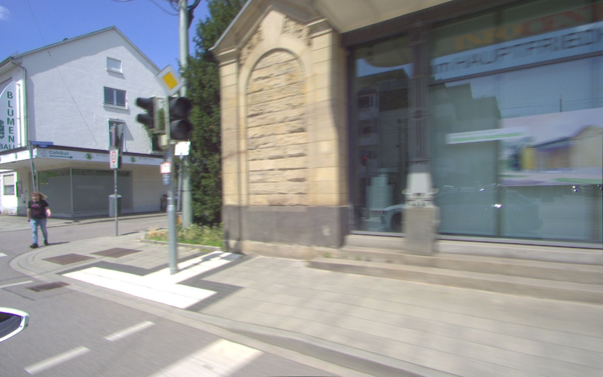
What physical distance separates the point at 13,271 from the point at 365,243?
23.1 ft

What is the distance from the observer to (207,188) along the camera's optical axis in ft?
29.5

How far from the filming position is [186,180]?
29.6 ft

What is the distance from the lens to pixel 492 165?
4.92 m

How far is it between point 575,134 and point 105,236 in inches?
477

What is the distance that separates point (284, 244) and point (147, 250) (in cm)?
367

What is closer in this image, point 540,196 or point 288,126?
point 540,196

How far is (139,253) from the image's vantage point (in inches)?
287

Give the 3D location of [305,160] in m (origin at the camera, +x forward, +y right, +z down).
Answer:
(6.05, 0.07, -0.64)

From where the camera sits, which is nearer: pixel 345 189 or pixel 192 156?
pixel 345 189

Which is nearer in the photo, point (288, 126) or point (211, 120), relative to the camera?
point (288, 126)

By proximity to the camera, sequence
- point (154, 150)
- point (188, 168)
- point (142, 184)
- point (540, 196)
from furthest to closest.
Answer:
point (154, 150) → point (142, 184) → point (188, 168) → point (540, 196)

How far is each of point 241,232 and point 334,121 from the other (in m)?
3.06

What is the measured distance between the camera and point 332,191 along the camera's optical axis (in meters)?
5.67

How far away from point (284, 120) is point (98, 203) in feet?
56.4

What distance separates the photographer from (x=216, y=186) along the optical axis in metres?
8.45

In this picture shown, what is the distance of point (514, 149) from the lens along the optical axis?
15.4 ft

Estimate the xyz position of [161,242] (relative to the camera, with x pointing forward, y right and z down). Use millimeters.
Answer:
(8230, -3742, 1236)

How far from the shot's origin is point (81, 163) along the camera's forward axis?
17.8 m

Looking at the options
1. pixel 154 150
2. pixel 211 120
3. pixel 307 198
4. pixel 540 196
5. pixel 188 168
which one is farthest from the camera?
pixel 154 150

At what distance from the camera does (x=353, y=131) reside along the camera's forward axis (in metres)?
6.05

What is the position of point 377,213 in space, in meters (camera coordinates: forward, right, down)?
(6.33, 1.55, 0.37)

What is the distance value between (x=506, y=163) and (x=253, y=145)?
15.3 feet
